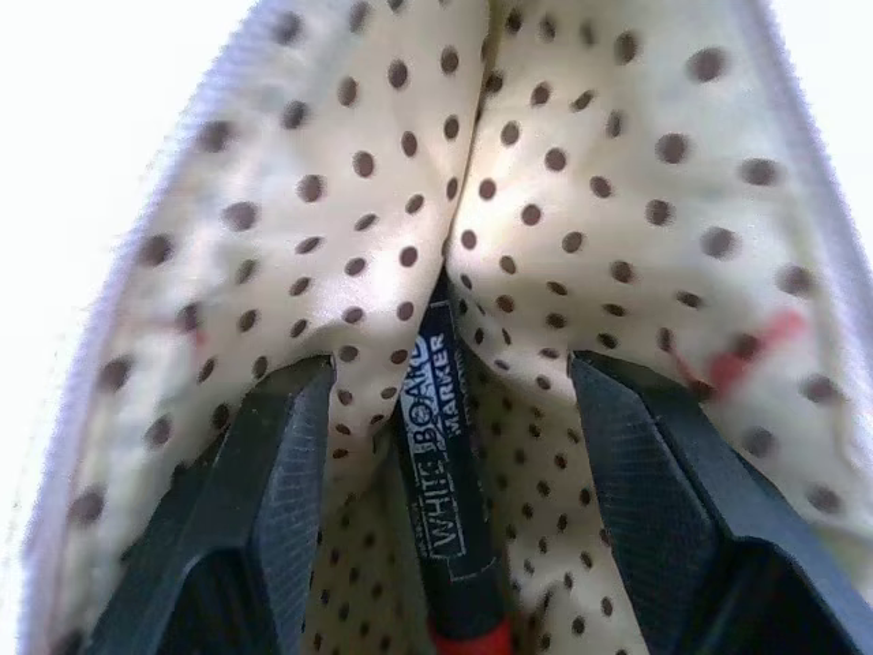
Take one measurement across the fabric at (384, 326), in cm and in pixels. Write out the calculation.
Real span ~ 8.7 cm
Opposite edges: (101, 326), (840, 326)
Span in the image = 840 - 101 = 739 px
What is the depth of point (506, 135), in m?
0.099
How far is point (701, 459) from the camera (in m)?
0.066
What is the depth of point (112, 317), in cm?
6.0
